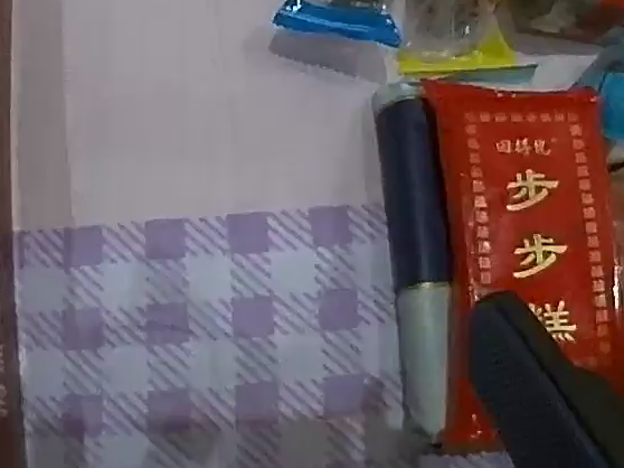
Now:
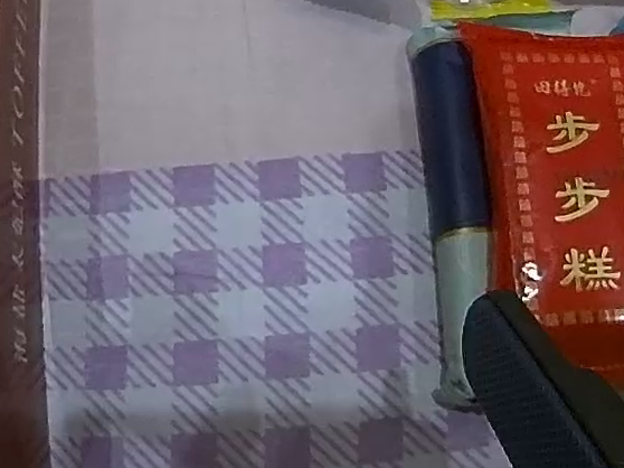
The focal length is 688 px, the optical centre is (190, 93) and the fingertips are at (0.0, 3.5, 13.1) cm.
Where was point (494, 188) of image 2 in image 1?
[456, 244]
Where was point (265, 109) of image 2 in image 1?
[235, 163]
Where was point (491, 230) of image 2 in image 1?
[452, 284]
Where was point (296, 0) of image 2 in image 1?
[266, 54]
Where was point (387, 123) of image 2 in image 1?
[353, 178]
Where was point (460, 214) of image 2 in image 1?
[422, 268]
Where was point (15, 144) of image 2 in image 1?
out of view
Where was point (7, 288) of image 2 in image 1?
out of view
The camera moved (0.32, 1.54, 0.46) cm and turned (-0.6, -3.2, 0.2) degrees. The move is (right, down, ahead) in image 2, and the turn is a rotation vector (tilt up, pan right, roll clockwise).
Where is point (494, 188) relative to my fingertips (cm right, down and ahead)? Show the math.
Match in image 1: (456, 244)
Lens distortion: too large to triangulate
Depth by eye ≈ 17.1 cm
Right of the camera ≈ 8.2 cm
Down from the camera ≈ 2.6 cm
Offset = (right, down, depth) − fingertips = (8.2, 2.6, 17.1) − (0.0, 3.5, 13.1) = (8.2, -0.9, 4.0) cm
Between the fingers? no
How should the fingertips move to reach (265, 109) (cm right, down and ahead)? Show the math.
Match in image 1: (235, 163)
Lens distortion: small
With the camera's turn undone = (235, 163) rotated by (0.6, 3.2, -0.2) degrees = (274, 156)
Shift in y = 156 − 109 = 47 px
Pixels from centre = 156 − 93 = 63 px
Depth = (focal length × move down − pixels from centre × move ahead) ÷ shift = (688 × 1.54 − 63 × 0.46) ÷ 47 = (1059.52 − 28.98) ÷ 47 = 1030.54 ÷ 47 = 21.9 cm
Right of the camera = (x − centre x) × depth ÷ focal length = (265 − 190) × 21.9 ÷ 688 = 2.4 cm
Down from the camera = (y − centre y) × depth ÷ focal length = (109 − 93) × 21.9 ÷ 688 = 0.5 cm
Offset = (right, down, depth) − fingertips = (2.4, 0.5, 21.9) − (0.0, 3.5, 13.1) = (2.4, -3.0, 8.8) cm
Between the fingers? no
